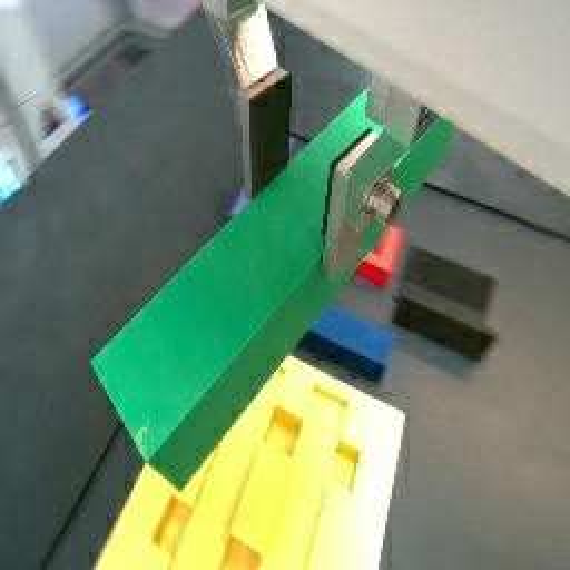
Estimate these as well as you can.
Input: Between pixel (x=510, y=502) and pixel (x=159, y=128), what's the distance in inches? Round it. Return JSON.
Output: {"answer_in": 22}
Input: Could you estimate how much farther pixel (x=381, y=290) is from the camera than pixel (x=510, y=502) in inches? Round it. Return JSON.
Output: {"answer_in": 5}
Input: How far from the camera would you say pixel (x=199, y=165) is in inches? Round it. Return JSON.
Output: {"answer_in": 21}
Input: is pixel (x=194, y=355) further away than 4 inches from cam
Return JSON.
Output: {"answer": true}
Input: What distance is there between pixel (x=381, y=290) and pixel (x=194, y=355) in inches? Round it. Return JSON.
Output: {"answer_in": 16}
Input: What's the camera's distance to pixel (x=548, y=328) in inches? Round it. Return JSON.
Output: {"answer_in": 19}
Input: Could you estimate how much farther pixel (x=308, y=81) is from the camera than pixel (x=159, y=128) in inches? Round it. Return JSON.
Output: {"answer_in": 6}
